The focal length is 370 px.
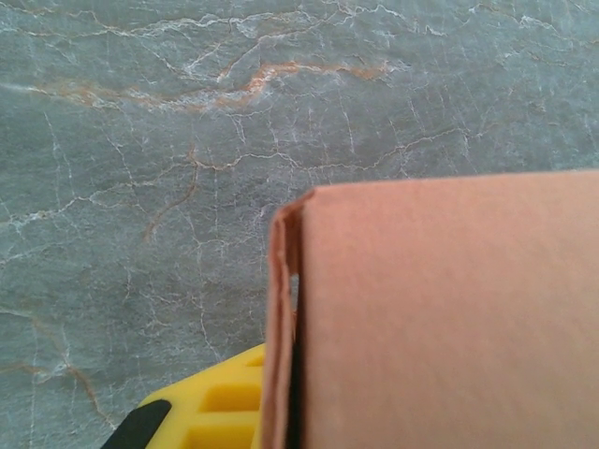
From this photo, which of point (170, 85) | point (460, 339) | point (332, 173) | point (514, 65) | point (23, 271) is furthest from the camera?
point (514, 65)

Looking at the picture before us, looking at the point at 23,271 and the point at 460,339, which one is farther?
the point at 23,271

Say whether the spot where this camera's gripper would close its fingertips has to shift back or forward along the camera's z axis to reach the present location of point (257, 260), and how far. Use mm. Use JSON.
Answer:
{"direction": "forward", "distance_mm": 64}

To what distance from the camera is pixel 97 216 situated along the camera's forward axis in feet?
0.451

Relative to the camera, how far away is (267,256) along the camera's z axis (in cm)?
16.0

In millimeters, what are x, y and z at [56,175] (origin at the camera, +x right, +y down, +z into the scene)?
(-88, -18, 135)

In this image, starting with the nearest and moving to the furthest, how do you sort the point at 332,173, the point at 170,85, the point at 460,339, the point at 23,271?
1. the point at 460,339
2. the point at 23,271
3. the point at 170,85
4. the point at 332,173

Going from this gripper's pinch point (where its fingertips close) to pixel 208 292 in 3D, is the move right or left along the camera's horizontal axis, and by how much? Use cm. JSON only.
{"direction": "left", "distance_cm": 3.6}

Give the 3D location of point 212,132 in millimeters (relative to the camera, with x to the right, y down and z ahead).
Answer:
(-36, -41, 160)

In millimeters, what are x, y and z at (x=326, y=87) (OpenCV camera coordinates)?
(16, -70, 187)

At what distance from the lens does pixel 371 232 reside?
0.061m

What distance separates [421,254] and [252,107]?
5.21 inches

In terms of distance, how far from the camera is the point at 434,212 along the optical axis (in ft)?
0.205

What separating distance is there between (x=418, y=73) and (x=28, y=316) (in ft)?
0.726

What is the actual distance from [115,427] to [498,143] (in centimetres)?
24.7

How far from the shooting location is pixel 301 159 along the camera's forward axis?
17.4cm

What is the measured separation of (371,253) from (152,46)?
0.148 meters

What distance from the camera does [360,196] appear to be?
65mm

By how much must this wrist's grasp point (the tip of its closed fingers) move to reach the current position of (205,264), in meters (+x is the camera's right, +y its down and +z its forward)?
(-0.037, -0.019, 0.055)

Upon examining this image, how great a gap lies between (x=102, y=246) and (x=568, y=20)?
0.363 meters

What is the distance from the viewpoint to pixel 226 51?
17.0cm

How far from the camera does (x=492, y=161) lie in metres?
0.223

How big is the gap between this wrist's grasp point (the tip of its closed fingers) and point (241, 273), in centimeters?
6.6

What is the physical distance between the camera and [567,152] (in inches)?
9.98

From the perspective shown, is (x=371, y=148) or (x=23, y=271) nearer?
(x=23, y=271)
